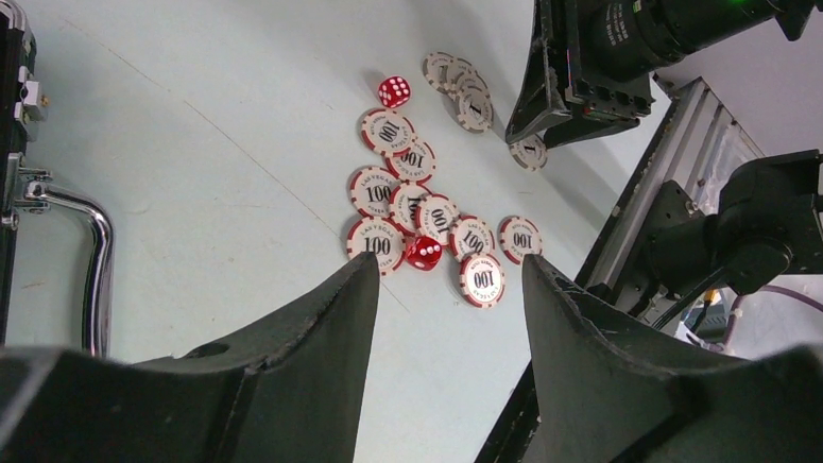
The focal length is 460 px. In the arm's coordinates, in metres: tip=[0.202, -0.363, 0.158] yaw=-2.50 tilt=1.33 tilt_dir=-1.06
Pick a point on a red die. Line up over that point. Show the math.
Red die: pixel (423, 247)
Going straight down, the gripper lands at: (326, 329)
Error right in the picture ≈ 0.054 m
Error up in the picture ≈ 0.056 m
Picture right, in the arm's axes = (cos(yaw), sin(yaw)) = (cos(-2.50), sin(-2.50)) = (-0.801, -0.598)
Picture up, in the arm's axes = (-sin(yaw), cos(yaw)) = (0.598, -0.801)
Move = error right × picture right + error up × picture up = 0.054 × (-0.801, -0.598) + 0.056 × (0.598, -0.801) = (-0.010, -0.077) m
New position = tip + move = (0.202, -0.363) + (-0.010, -0.077) = (0.192, -0.440) m
Distance to move = √((-0.010)² + (-0.077)²) = 0.078 m
Lined up before the move (within 0.02 m)? 0.078 ≥ 0.02, so no
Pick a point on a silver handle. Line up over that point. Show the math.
Silver handle: pixel (45, 192)
Going straight down, the gripper lands at: (326, 329)
Error right in the picture ≈ -0.139 m
Error up in the picture ≈ 0.045 m
Picture right, in the arm's axes = (cos(yaw), sin(yaw)) = (cos(-2.50), sin(-2.50)) = (-0.801, -0.598)
Picture up, in the arm's axes = (-sin(yaw), cos(yaw)) = (0.598, -0.801)
Move = error right × picture right + error up × picture up = -0.139 × (-0.801, -0.598) + 0.045 × (0.598, -0.801) = (0.138, 0.047) m
New position = tip + move = (0.202, -0.363) + (0.138, 0.047) = (0.340, -0.316) m
Distance to move = √(0.138² + 0.047²) = 0.146 m
Lined up before the move (within 0.02 m)? 0.146 ≥ 0.02, so no
